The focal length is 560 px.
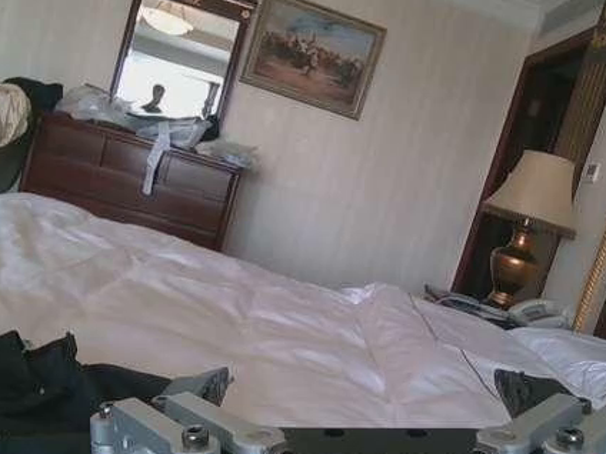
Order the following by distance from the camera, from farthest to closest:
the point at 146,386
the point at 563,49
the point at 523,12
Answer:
the point at 523,12, the point at 563,49, the point at 146,386

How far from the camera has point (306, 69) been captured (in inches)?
145.60

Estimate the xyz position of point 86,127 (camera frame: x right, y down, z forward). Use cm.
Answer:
(-120.3, -55.2, 320.8)

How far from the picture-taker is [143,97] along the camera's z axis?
3630 mm

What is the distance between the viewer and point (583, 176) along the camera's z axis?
2594mm

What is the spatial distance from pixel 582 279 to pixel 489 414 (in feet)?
6.03

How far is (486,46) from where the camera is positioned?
3.74 meters

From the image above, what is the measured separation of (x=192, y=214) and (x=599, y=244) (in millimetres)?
2134

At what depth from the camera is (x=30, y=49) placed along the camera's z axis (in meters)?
3.61

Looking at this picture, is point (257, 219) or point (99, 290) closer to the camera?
point (99, 290)

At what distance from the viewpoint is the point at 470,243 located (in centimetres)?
379.3

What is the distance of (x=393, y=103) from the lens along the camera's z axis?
3754 millimetres

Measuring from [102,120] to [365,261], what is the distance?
1.88m

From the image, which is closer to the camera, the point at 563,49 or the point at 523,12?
the point at 563,49

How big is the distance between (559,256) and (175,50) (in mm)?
2594

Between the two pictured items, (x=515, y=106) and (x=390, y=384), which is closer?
(x=390, y=384)

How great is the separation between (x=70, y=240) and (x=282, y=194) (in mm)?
2435

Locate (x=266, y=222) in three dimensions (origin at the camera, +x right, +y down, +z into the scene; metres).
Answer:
(-0.241, -0.032, 3.794)

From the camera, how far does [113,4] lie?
3608mm

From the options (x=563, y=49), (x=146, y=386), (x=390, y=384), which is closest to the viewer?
(x=146, y=386)

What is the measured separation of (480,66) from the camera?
147.57 inches

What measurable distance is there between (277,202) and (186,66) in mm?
1037

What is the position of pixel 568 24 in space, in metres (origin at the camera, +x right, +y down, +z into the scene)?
(1.560, -1.191, 3.239)
